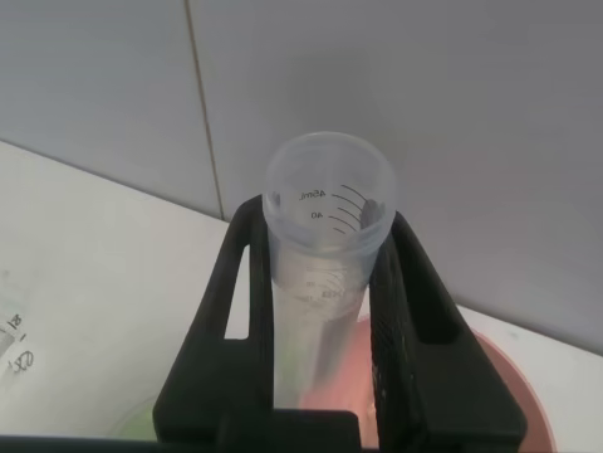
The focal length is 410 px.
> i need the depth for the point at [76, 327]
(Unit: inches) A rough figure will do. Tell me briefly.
13 inches or so.
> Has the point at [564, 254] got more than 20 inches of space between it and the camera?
no
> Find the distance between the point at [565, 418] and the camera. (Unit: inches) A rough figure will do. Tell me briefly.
Close to 12 inches.
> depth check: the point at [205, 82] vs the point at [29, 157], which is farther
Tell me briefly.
The more distant is the point at [29, 157].
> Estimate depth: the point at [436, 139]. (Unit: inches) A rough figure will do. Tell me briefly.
The depth is 10 inches.
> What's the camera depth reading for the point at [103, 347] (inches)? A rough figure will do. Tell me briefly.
Its depth is about 13 inches.
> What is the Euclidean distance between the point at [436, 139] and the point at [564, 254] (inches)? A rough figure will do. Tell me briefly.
About 5 inches.
